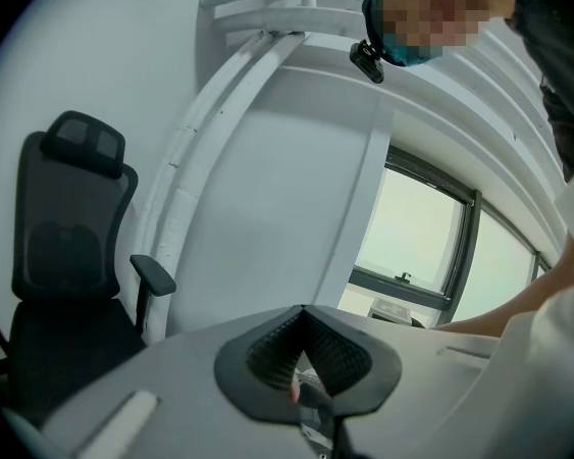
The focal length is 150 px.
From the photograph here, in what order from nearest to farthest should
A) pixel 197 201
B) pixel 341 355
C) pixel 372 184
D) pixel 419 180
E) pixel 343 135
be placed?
1. pixel 341 355
2. pixel 197 201
3. pixel 372 184
4. pixel 343 135
5. pixel 419 180

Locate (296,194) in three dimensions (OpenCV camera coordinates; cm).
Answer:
(3.8, -15.1, 64.7)

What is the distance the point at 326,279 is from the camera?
1.912 ft

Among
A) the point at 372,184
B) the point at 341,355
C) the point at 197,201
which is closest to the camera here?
the point at 341,355

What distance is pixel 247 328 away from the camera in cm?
7.6

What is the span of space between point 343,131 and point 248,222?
0.622 m

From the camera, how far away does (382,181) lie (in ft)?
2.993

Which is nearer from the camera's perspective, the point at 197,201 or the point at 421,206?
the point at 197,201

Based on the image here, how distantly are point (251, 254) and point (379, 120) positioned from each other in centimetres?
89.6

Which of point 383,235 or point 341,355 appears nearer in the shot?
point 341,355

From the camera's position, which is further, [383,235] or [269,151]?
[383,235]

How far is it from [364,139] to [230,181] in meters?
0.668

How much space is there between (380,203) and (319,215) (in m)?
0.580

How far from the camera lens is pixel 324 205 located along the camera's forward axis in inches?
24.51

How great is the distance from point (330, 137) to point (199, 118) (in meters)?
0.577

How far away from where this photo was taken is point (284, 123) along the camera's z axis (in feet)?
2.248

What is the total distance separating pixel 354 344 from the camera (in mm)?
58

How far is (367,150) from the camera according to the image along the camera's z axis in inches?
23.28

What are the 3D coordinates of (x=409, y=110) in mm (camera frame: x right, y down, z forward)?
(653, -664, 561)

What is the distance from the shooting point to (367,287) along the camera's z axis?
822 mm

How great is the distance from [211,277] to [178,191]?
42.3 centimetres

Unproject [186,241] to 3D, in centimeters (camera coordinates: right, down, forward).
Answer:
(-52.5, 5.9, 73.2)

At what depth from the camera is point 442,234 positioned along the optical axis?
2.632ft
